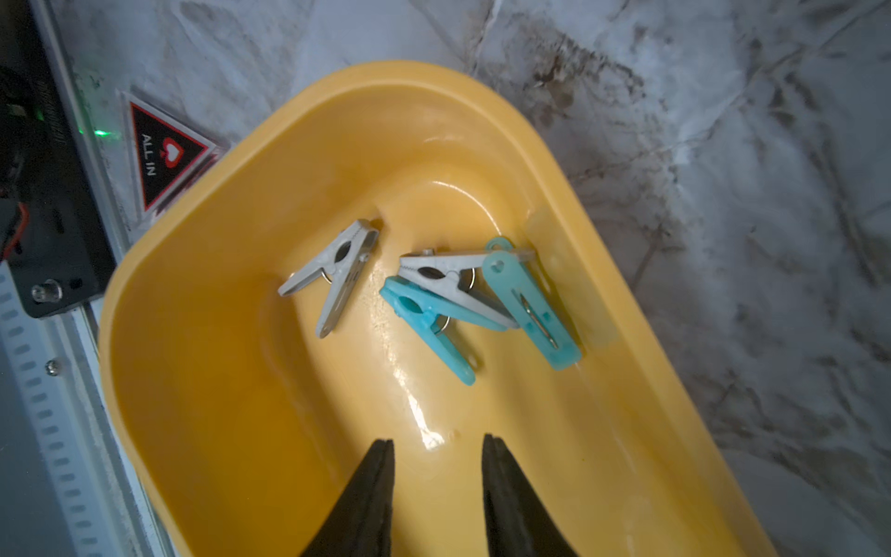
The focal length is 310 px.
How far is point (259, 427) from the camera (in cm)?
14.6
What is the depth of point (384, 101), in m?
0.083
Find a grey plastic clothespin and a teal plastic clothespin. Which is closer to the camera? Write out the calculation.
Grey plastic clothespin: pixel (338, 263), depth ≈ 14.1 cm
Teal plastic clothespin: pixel (508, 279), depth ≈ 11.5 cm
Comparison: 11.5 < 14.1
Answer: teal plastic clothespin
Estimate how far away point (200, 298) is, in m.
0.128
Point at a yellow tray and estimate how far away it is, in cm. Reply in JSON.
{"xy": [248, 409], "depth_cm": 14.5}
